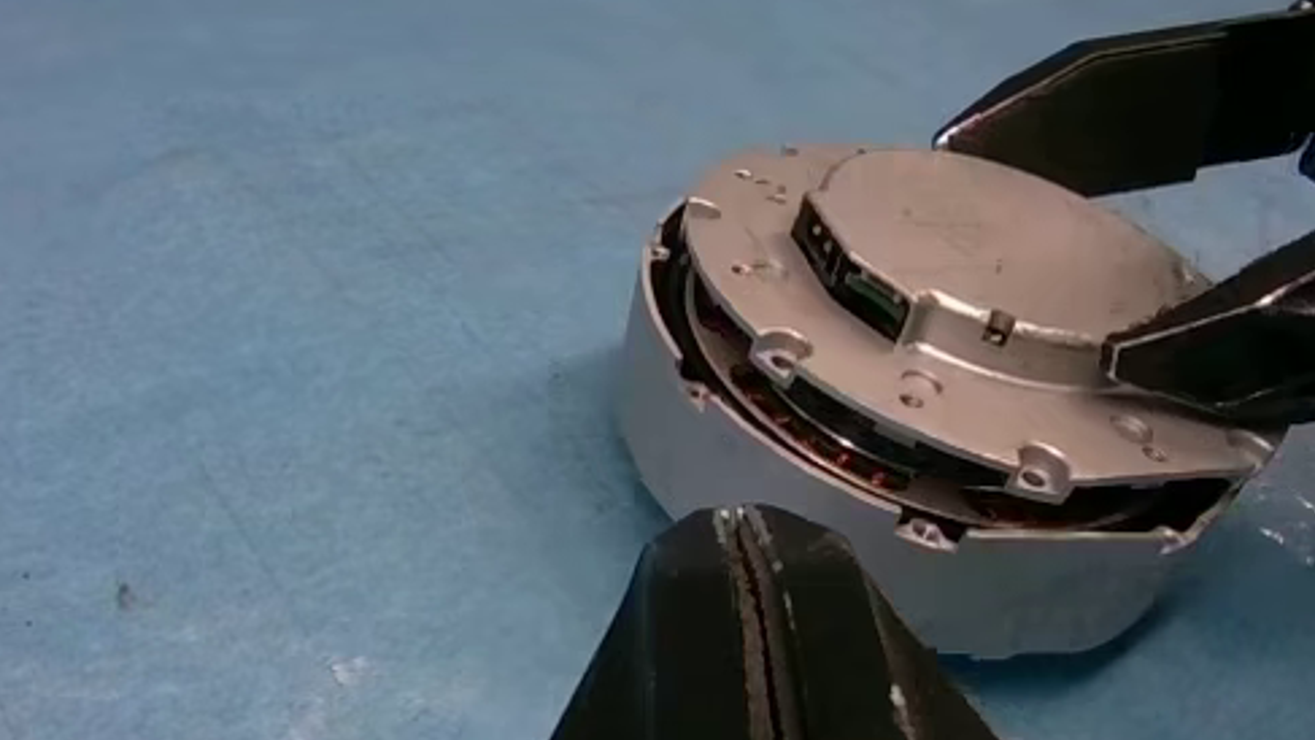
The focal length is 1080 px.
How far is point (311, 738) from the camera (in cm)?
12.5
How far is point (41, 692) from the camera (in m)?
0.124
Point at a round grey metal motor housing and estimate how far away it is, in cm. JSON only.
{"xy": [870, 325], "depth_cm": 14.5}
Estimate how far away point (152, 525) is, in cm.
14.4
